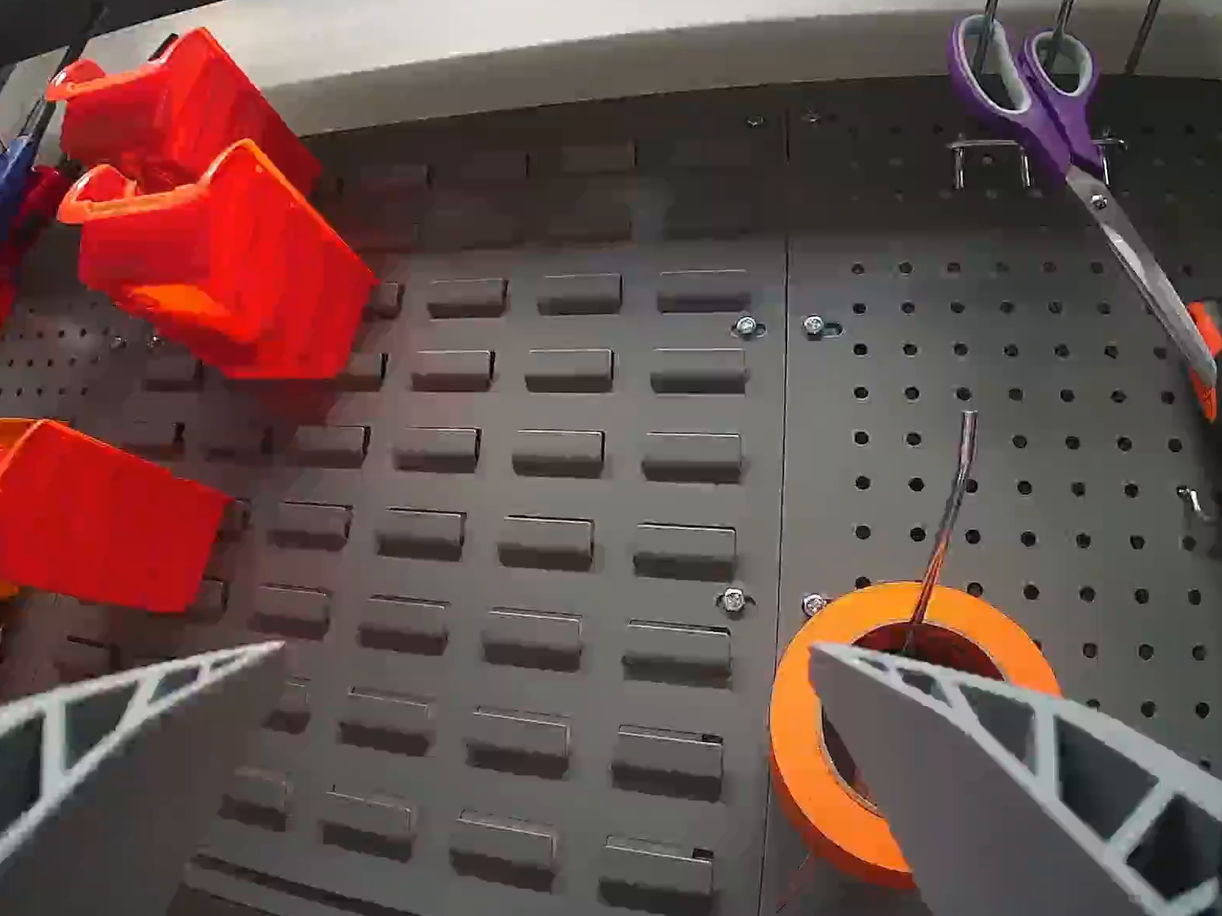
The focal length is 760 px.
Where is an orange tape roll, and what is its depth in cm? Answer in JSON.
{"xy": [964, 630], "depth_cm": 29.7}
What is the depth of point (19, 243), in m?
0.497
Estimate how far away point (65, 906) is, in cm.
6.4
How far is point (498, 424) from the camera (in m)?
0.440
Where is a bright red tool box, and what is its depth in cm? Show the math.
Position in the image: (48, 505)
Edges: (28, 585), (68, 427)
Apparent size = sqrt((68 - 28)^2 + (585 - 427)^2) = 163 px
Physical size ≈ 7.7 cm
Distance from the camera = focal length * physical size / apparent size = 760 * 7.7 / 163 = 35.9 cm
